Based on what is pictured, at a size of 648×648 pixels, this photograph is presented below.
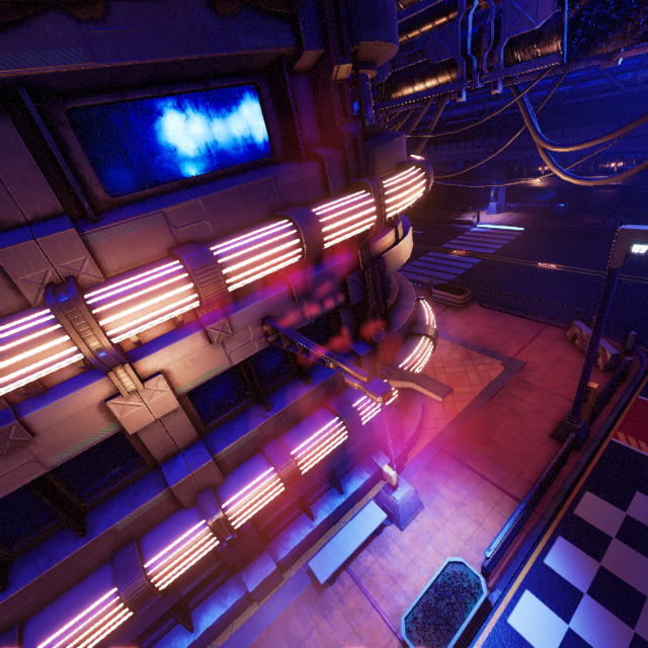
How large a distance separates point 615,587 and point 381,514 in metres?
5.68

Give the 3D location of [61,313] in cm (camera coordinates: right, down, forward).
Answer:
(-300, -12, 369)

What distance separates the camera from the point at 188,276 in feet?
14.7

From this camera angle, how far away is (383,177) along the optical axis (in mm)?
7062

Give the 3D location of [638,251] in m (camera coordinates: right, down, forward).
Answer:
(7.20, -1.66, 7.42)

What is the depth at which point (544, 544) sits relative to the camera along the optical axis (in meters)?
8.86

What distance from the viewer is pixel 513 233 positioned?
27625 mm

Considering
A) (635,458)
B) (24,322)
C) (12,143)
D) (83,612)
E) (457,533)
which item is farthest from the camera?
(635,458)

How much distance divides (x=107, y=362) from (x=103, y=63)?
12.4 ft

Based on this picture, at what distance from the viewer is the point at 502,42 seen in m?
8.41

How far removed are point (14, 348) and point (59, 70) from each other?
10.6ft

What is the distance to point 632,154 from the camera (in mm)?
23656

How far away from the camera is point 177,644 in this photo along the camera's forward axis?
793 centimetres

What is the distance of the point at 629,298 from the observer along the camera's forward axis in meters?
17.1

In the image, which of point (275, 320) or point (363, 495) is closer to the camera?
point (275, 320)

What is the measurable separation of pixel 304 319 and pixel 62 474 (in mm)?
5170

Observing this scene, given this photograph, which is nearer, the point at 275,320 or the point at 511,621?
the point at 275,320

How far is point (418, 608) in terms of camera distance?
24.8 feet

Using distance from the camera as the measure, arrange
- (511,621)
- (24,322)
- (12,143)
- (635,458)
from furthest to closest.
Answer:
1. (635,458)
2. (511,621)
3. (12,143)
4. (24,322)

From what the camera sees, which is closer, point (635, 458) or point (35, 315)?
point (35, 315)

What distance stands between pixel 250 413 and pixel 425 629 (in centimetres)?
620

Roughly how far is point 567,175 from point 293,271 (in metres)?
8.80

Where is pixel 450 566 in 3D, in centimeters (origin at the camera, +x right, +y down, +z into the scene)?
(316, 608, 812)
